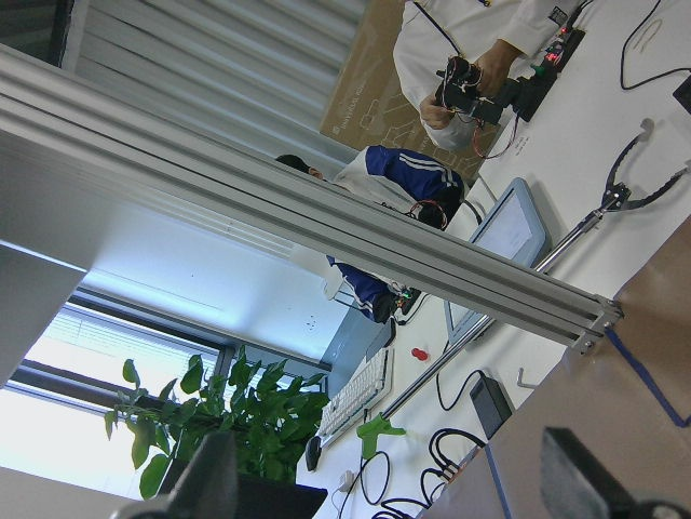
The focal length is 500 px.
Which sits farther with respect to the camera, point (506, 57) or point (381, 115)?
point (381, 115)

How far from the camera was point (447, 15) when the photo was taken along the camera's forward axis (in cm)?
135.4

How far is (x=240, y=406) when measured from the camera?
2.933 m

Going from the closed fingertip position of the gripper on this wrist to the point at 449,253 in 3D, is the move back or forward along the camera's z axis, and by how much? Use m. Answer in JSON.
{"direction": "forward", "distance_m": 0.345}

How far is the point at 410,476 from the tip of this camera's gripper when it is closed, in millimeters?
919

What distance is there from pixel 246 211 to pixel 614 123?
0.636 meters

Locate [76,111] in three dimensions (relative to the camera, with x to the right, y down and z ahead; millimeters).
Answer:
(-234, -123, 423)

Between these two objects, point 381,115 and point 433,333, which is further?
point 381,115

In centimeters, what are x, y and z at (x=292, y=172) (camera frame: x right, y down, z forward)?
(-5.7, -8.0, 47.4)

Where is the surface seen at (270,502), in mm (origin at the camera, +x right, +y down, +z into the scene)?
(-162, 490, 995)

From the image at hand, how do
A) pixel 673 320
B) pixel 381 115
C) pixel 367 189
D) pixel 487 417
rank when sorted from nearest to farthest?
pixel 673 320, pixel 487 417, pixel 367 189, pixel 381 115

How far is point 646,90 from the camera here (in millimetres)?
756

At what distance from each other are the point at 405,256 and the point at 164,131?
0.833 ft

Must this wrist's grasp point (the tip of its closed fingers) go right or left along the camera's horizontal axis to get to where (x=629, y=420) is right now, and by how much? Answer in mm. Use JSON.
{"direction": "right", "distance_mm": 266}

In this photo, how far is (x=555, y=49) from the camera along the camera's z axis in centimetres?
102.7

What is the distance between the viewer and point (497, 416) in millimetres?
760

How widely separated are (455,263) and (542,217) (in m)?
0.450

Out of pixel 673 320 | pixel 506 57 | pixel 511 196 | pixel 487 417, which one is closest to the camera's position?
pixel 673 320

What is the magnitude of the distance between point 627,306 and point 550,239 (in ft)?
0.967

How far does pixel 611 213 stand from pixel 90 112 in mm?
679

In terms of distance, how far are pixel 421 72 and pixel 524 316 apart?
1.075 metres

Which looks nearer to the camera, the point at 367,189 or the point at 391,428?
the point at 391,428

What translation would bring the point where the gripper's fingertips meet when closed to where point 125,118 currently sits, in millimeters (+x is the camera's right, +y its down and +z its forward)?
(-206, -179, 272)

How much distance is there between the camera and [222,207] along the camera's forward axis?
1.553 ft

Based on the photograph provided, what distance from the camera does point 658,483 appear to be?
1.459 feet

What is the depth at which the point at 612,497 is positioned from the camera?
0.110 metres

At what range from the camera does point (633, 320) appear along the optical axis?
53.3 centimetres
